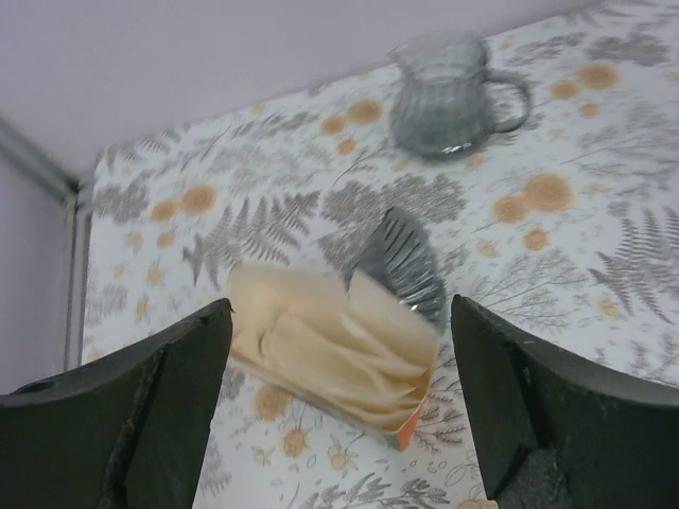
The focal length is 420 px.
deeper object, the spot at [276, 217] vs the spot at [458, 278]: The spot at [276, 217]
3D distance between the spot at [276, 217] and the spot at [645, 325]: 344 millimeters
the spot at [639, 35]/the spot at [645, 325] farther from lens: The spot at [639, 35]
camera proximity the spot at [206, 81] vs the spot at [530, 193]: The spot at [530, 193]
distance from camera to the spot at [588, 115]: 435 millimeters
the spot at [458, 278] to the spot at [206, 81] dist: 364 millimeters
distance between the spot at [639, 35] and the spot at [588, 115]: 141 millimeters
